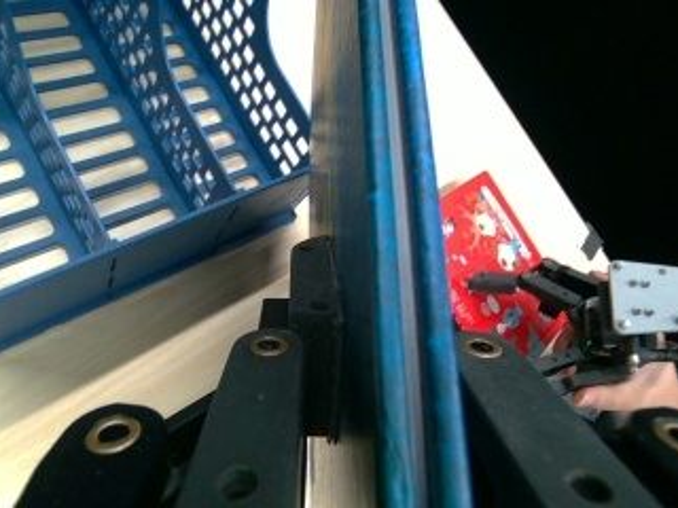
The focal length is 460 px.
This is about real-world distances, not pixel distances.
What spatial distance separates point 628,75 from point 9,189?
3.545ft

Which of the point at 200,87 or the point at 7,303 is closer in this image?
the point at 7,303

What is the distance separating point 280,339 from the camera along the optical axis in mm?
79

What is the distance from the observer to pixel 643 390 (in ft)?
1.199

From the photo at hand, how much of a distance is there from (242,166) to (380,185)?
350 mm

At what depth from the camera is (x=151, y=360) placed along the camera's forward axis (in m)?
0.314

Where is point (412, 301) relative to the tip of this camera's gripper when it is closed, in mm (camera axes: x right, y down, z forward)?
(8, -1, -50)

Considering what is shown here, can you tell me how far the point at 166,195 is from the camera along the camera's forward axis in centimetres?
35.5

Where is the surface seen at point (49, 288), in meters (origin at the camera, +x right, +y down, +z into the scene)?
(-0.154, 0.019, 0.235)

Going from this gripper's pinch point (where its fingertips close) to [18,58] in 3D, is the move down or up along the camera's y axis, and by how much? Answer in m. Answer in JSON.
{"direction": "up", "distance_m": 0.115}

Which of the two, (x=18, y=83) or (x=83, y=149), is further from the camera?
(x=83, y=149)

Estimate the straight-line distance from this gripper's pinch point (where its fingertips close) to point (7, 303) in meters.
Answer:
0.198

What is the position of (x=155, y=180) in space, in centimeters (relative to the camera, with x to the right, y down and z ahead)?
(-14.5, -5.8, 35.5)

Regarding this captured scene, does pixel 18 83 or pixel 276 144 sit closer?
pixel 18 83

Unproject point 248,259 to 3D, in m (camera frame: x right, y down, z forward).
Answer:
(-0.074, 0.004, 0.374)

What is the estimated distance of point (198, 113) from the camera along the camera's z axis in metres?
0.397

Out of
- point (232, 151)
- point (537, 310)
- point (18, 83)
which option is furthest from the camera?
point (537, 310)

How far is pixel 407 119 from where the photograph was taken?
74mm

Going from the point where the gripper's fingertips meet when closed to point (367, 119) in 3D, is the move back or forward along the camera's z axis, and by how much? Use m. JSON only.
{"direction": "back", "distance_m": 0.041}

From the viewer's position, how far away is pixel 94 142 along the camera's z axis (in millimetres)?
345

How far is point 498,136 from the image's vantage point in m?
0.588

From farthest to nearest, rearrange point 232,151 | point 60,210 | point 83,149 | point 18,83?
point 232,151
point 83,149
point 60,210
point 18,83

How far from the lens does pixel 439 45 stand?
59.7 centimetres

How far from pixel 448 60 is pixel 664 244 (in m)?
0.773

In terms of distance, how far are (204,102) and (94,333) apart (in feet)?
0.713

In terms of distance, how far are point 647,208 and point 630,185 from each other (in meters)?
0.062

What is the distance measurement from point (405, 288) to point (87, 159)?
1.127 ft
